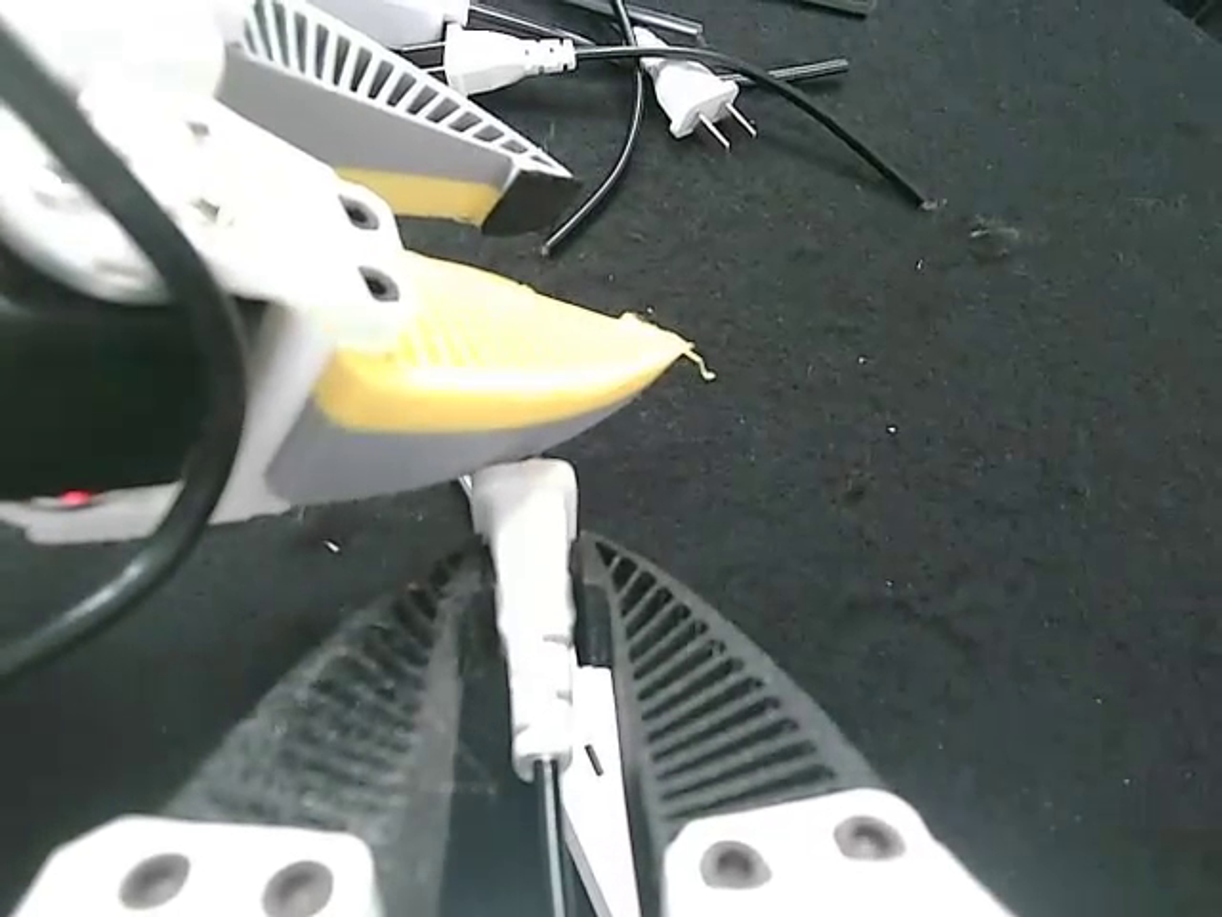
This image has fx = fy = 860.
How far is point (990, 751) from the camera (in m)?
0.20
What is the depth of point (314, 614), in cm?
19.1
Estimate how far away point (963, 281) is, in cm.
27.0
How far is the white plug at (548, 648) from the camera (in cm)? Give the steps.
True span ~ 3.8 cm
Opposite edges: (517, 461), (567, 759)
Apparent span = sqrt((567 - 517)**2 + (759 - 461)**2) = 302 px
Depth = focal length * true span / apparent span = 860 * 3.8 / 302 = 10.8 cm
